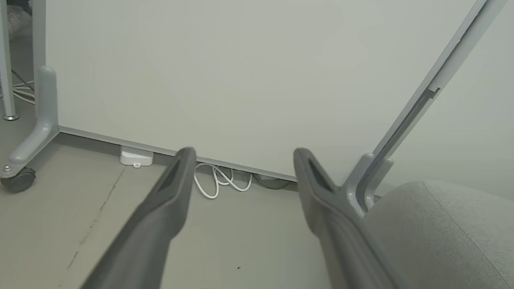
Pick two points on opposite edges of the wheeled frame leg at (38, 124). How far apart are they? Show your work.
Actual size ≈ 27.9 cm
Opposite edges: (12, 192), (55, 82)
Size in the image = √((55 − 12)² + (192 − 82)²) = 118 px
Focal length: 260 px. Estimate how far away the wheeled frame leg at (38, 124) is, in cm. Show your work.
Depth = focal length × actual size / size in the image = 260 × 27.9 / 118 = 61.5 cm
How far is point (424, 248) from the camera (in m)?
0.50
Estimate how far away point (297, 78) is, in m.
0.70
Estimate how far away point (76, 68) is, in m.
0.63
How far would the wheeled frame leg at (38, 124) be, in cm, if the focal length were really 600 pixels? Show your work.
Depth = focal length × actual size / size in the image = 600 × 27.9 / 118 = 141.9 cm
